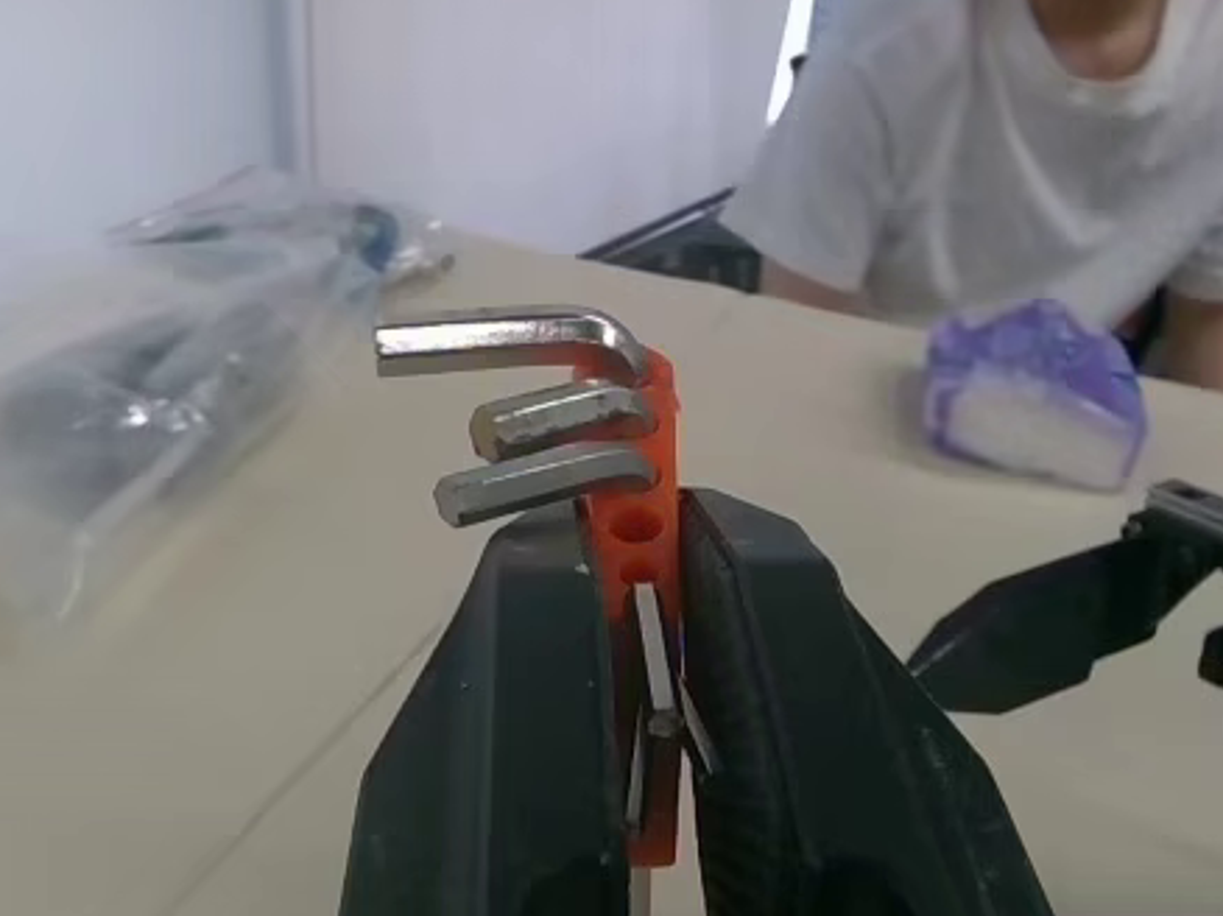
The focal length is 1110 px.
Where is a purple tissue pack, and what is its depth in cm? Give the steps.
Pixel: (1037, 392)
Edge pixels: (928, 363), (1146, 411)
Apparent size = √((1146 − 928)² + (411 − 363)²) = 223 px
Actual size ≈ 10.6 cm
Depth = focal length × actual size / apparent size = 1110 × 10.6 / 223 = 52.8 cm
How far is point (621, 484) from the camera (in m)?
0.089
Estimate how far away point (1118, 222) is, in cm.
89.0
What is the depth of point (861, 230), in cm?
92.9
